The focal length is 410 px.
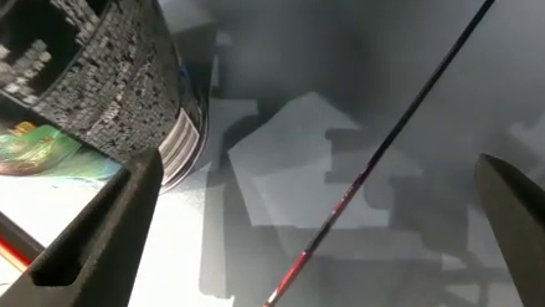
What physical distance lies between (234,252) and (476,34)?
160 millimetres

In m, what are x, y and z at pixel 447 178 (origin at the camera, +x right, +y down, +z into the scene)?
(0.081, 0.011, 0.183)

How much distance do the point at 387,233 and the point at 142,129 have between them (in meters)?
0.115

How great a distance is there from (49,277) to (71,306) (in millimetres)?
11

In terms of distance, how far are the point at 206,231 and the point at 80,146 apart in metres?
0.091

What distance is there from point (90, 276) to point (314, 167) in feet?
0.402

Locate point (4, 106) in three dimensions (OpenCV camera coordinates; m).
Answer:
(-0.044, -0.008, 0.069)

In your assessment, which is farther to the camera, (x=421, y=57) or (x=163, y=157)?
(x=421, y=57)

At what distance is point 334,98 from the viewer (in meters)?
0.193

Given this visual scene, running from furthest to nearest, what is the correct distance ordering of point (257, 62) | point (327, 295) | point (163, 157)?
1. point (257, 62)
2. point (327, 295)
3. point (163, 157)

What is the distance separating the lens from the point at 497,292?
0.170 m

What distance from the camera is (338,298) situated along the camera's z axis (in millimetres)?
169

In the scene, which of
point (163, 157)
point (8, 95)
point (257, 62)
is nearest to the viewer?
point (8, 95)

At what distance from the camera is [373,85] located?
195 mm

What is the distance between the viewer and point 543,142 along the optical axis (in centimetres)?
18.7

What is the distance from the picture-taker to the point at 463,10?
0.205 m

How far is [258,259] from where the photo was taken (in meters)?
0.174

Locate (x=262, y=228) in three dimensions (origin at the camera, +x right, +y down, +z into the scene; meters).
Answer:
(-0.004, 0.033, 0.177)

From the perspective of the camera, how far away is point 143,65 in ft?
0.328

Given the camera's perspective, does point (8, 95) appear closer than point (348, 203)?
Yes

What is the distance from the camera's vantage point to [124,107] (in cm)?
10.0

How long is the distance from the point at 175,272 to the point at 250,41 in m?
0.113

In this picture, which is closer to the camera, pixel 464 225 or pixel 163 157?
pixel 163 157
